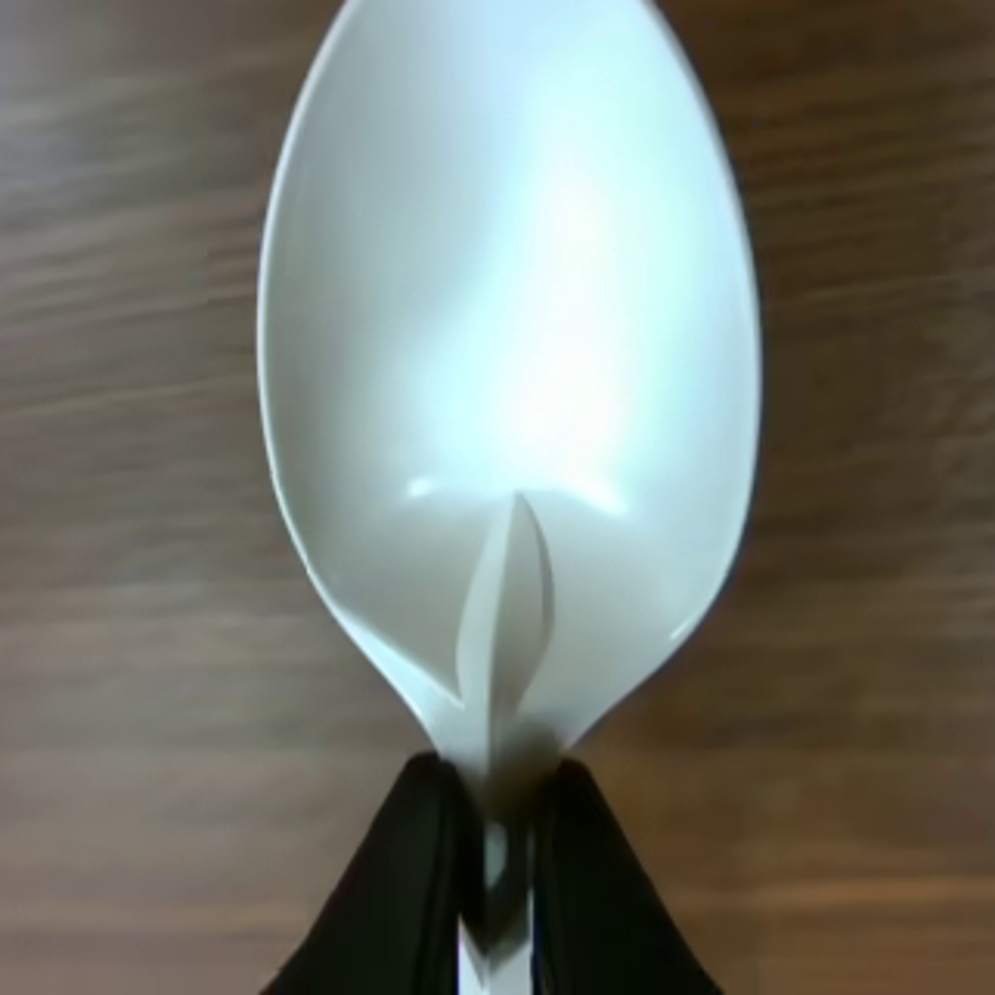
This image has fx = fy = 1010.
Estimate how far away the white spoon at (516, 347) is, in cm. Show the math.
Actual size ≈ 4.5 cm
Endpoints: (258, 347), (757, 347)
Size in pixels = 757 - 258 = 499 px
Distance from the camera = focal length × actual size / size in pixels = 1010 × 4.5 / 499 = 9.1 cm
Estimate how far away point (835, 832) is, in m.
0.117
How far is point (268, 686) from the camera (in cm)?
12.4
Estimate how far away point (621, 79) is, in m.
0.080
